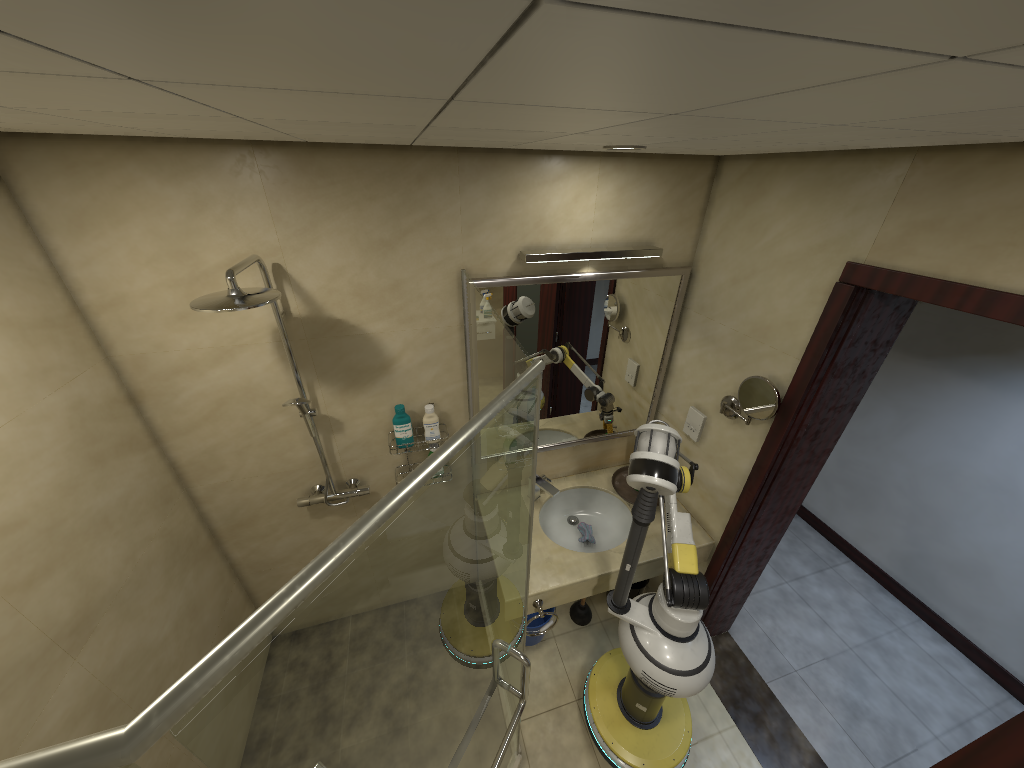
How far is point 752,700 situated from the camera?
6.171ft

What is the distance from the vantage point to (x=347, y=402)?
153.4 centimetres

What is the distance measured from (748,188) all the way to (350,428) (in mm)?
1843

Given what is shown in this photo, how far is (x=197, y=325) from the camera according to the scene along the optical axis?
124.7cm

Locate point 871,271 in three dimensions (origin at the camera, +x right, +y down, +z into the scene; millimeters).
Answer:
(1010, -316, 1035)

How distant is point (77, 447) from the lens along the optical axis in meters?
1.071

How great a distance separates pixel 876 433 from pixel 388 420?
2.967m

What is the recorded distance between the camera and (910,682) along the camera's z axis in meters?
1.959

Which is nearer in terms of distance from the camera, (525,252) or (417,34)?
(417,34)

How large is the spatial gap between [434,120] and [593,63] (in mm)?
421

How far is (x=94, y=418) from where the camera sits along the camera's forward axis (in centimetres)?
114.0

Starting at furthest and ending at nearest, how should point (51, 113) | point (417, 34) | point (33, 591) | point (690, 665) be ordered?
point (690, 665)
point (33, 591)
point (51, 113)
point (417, 34)

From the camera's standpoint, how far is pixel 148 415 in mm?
1341

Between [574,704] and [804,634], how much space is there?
4.715ft

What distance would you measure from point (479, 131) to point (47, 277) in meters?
1.310

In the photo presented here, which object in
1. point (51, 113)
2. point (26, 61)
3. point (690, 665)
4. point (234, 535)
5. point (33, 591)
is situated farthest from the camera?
point (234, 535)

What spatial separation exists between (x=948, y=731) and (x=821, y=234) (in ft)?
8.274

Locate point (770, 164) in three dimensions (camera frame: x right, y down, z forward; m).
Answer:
(0.899, -0.764, 1.281)

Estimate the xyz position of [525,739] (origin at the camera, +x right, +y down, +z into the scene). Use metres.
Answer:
(0.064, 1.680, 1.741)

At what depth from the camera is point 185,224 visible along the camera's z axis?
1.110 meters

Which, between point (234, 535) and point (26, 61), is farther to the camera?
point (234, 535)

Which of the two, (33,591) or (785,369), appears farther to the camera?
(785,369)

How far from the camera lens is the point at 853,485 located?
2517 millimetres
